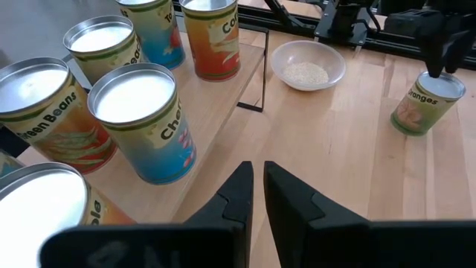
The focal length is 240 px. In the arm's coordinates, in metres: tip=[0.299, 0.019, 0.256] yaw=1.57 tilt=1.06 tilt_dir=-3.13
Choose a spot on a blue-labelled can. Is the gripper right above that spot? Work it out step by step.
Blue-labelled can: pixel (134, 104)
Going straight down, the gripper lands: below the image
Gap right in the image ~ -0.089 m
Gap up in the image ~ 0.078 m
Image right, in the arm's axes = (cos(yaw), sin(yaw)) = (cos(1.57), sin(1.57)) = (0.001, 1.000)
Image up, in the arm's axes = (-sin(yaw), cos(yaw)) = (-1.000, 0.001)
Move = gap right * image right + gap up * image up = -0.089 * (0.001, 1.000) + 0.078 * (-1.000, 0.001) = (-0.078, -0.089) m
Goal = tip + move = (0.299, 0.019) + (-0.078, -0.089) = (0.221, -0.070) m
Length of the move = sqrt((-0.078)**2 + (-0.089)**2) = 0.118 m
Lined up (within 0.02 m)? 0.118 >= 0.02, so no
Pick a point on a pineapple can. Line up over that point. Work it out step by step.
Pineapple can: pixel (210, 16)
Going straight down, the gripper lands: below the image
Gap right in the image ~ -0.041 m
Gap up in the image ~ 0.213 m
Image right, in the arm's axes = (cos(yaw), sin(yaw)) = (cos(1.57), sin(1.57)) = (0.001, 1.000)
Image up, in the arm's axes = (-sin(yaw), cos(yaw)) = (-1.000, 0.001)
Move = gap right * image right + gap up * image up = -0.041 * (0.001, 1.000) + 0.213 * (-1.000, 0.001) = (-0.213, -0.041) m
Goal = tip + move = (0.299, 0.019) + (-0.213, -0.041) = (0.086, -0.022) m
Length of the move = sqrt((-0.213)**2 + (-0.041)**2) = 0.217 m
Lined up before moving (within 0.02 m)? 0.217 >= 0.02, so no
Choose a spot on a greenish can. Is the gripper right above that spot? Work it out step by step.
Greenish can: pixel (435, 93)
Going straight down, the gripper lands: below the image
Gap right in the image ~ 0.297 m
Gap up in the image ~ 0.235 m
Image right, in the arm's axes = (cos(yaw), sin(yaw)) = (cos(1.57), sin(1.57)) = (0.001, 1.000)
Image up, in the arm's axes = (-sin(yaw), cos(yaw)) = (-1.000, 0.001)
Move = gap right * image right + gap up * image up = 0.297 * (0.001, 1.000) + 0.235 * (-1.000, 0.001) = (-0.235, 0.297) m
Goal = tip + move = (0.299, 0.019) + (-0.235, 0.297) = (0.064, 0.316) m
Length of the move = sqrt((-0.235)**2 + 0.297**2) = 0.379 m
Lined up (within 0.02 m)? 0.379 >= 0.02, so no
